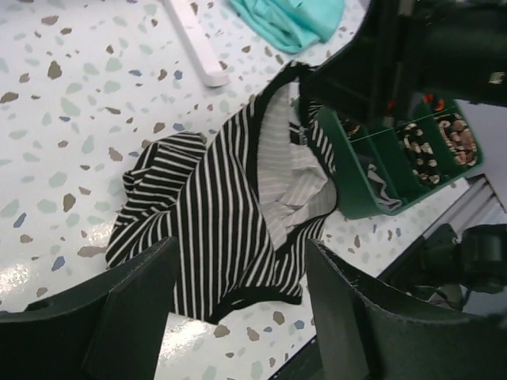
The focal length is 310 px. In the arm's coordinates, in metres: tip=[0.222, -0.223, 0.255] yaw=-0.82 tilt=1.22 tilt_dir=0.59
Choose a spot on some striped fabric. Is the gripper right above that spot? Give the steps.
Striped fabric: at (242, 202)
Spot straight below the gripper: (166, 277)
Offset right in the image ≈ 0.050 m
Offset up in the image ≈ 0.065 m
Image right, in the arm's axes = (cos(yaw), sin(yaw)) = (cos(-0.82), sin(-0.82)) = (0.682, -0.731)
Image up, in the arm's axes = (-sin(yaw), cos(yaw)) = (0.731, 0.682)
Move = offset right × image right + offset up × image up = 0.050 × (0.682, -0.731) + 0.065 × (0.731, 0.682) = (0.082, 0.008) m
Target = tip + move = (0.222, -0.223) + (0.082, 0.008) = (0.304, -0.215) m
Length of the move = √(0.082² + 0.008²) = 0.082 m
Lined up (within 0.02 m)? 0.082 ≥ 0.02, so no
